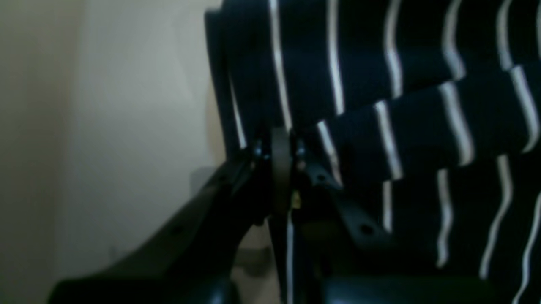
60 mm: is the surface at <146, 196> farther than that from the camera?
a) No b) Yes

b

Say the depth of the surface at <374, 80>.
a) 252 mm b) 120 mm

b

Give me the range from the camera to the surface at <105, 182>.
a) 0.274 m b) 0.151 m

b

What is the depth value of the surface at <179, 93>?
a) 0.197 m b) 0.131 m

b

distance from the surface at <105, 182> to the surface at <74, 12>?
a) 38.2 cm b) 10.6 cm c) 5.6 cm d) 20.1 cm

b

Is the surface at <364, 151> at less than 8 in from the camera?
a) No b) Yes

b

